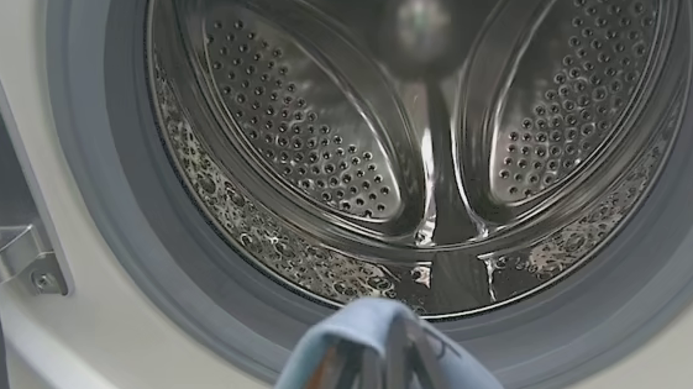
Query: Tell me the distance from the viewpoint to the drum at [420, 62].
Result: approx. 57.2 cm
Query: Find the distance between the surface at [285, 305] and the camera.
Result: approx. 37.8 cm
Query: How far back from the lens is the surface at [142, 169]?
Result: approx. 31.3 cm
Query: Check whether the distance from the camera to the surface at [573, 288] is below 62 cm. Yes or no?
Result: yes
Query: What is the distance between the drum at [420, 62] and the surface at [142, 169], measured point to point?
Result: approx. 33.0 cm
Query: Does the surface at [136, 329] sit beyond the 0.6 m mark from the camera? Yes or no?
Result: no
